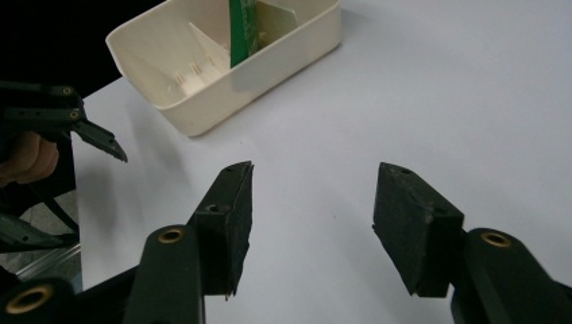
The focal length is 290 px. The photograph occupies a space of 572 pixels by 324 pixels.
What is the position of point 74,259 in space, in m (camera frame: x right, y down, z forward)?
(-0.830, 0.387, 1.146)

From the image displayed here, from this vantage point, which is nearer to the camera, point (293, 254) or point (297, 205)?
point (293, 254)

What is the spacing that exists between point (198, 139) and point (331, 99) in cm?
14.4

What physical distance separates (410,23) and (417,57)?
2.75 inches

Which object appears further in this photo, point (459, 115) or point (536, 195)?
point (459, 115)

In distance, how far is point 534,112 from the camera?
210 millimetres

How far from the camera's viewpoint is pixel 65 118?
0.728 feet

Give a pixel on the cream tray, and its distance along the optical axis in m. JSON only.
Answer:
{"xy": [223, 81], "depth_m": 0.275}

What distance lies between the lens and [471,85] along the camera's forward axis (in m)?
0.244

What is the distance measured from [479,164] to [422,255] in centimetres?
16.3

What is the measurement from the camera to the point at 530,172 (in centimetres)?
18.5

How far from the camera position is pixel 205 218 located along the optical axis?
0.229 feet

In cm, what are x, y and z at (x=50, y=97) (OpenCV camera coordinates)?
(-18.4, -5.0, 22.8)

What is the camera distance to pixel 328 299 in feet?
0.573

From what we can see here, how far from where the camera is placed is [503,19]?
11.25 inches

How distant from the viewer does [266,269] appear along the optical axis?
0.199 m

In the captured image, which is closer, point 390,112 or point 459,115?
point 459,115

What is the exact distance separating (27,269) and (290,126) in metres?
1.479
